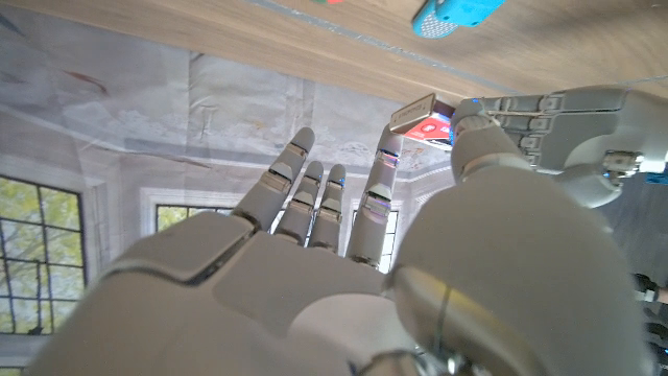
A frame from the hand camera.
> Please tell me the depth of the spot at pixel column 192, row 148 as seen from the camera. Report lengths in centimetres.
48 centimetres
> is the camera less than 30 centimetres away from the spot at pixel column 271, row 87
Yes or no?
no
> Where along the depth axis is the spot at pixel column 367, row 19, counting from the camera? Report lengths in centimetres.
28 centimetres
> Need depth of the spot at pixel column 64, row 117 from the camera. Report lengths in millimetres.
393 millimetres
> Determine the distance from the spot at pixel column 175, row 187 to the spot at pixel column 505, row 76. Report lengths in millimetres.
659 millimetres
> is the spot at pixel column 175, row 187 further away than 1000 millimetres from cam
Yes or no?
no
